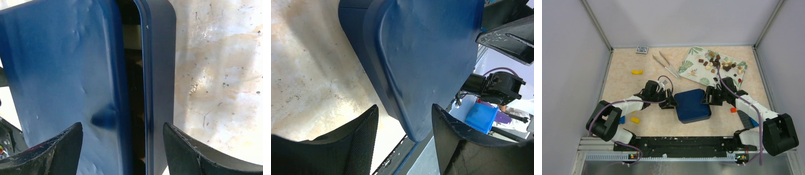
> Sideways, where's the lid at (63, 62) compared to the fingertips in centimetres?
left 4.9
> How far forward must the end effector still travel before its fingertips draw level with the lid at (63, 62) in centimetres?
4.0
